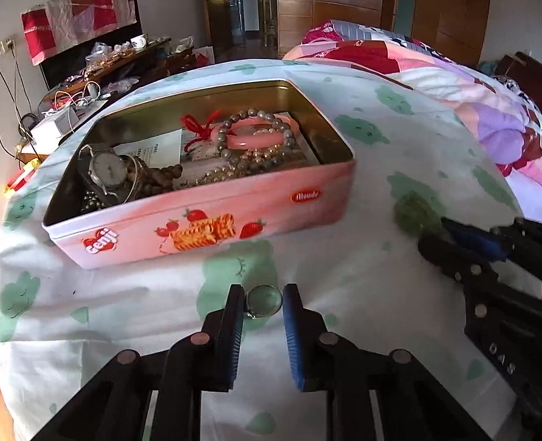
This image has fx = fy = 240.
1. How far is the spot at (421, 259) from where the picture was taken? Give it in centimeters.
13.7 centimeters
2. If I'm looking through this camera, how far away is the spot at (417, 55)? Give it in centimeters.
56.4 centimeters
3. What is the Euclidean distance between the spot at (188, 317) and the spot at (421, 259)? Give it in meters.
0.146 meters
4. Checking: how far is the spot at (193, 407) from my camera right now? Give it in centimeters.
4.7 centimeters
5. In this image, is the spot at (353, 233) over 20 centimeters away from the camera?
Nope
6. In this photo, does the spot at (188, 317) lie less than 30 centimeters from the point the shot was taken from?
Yep
